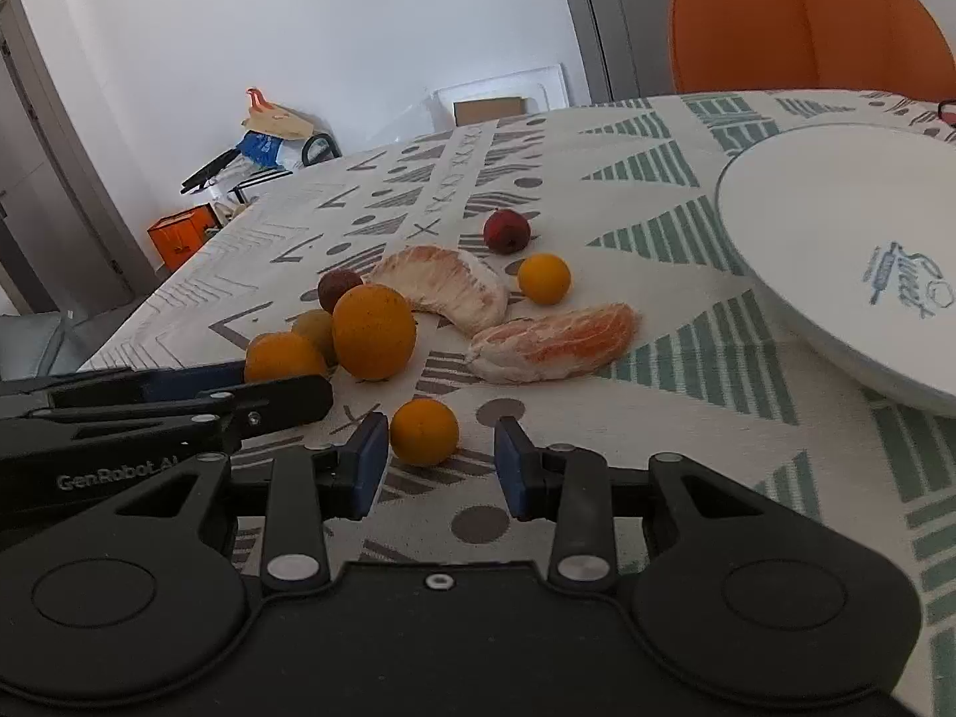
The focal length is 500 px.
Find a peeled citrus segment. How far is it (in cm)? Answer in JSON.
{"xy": [571, 343], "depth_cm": 17.4}
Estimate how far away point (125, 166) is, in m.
2.177
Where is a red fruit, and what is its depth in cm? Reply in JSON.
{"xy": [508, 232], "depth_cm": 25.5}
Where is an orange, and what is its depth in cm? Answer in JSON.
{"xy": [376, 333], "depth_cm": 20.2}
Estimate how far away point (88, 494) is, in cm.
9.3
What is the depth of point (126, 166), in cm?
217.7
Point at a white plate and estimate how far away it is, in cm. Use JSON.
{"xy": [840, 220], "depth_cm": 18.1}
